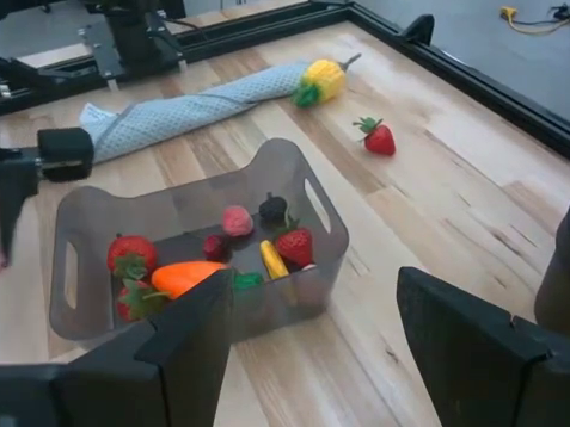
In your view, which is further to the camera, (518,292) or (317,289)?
(518,292)

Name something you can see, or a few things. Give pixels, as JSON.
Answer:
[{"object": "clear greyish tupperware", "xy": [195, 253]}]

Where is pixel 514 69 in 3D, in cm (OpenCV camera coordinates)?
(132.9, -83.4, 225.4)

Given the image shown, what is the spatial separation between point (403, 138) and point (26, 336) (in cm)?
42.1

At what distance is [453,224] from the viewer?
1.205ft

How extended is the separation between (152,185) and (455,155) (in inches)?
13.23

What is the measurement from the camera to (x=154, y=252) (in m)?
0.33

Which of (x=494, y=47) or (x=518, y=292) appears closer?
(x=518, y=292)

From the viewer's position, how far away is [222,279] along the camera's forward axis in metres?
0.10

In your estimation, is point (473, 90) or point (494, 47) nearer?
point (473, 90)

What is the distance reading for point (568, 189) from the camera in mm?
393

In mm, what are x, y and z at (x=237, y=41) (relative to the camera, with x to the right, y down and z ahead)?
(-77, -276, 618)

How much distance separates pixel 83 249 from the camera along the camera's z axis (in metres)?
0.30

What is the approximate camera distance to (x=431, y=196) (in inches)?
15.48

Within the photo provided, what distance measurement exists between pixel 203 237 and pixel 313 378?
0.535 feet

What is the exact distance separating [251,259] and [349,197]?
0.12 m

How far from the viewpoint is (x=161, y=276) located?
11.92 inches

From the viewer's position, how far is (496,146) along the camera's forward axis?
0.44m
